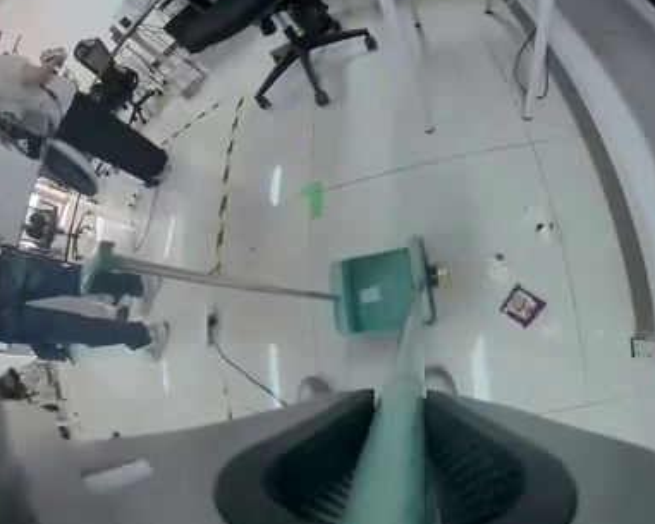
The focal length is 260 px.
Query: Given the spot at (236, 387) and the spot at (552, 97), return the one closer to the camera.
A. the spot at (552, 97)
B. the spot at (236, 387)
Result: A. the spot at (552, 97)
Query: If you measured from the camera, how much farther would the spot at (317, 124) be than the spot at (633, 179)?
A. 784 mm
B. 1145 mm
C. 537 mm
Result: A. 784 mm
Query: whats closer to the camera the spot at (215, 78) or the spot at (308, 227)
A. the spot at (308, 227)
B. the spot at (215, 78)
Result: A. the spot at (308, 227)
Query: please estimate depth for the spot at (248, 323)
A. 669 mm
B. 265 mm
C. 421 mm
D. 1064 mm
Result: D. 1064 mm
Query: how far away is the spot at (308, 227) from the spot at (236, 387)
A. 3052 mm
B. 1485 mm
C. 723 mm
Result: C. 723 mm
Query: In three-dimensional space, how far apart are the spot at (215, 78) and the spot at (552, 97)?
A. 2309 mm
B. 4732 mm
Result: A. 2309 mm
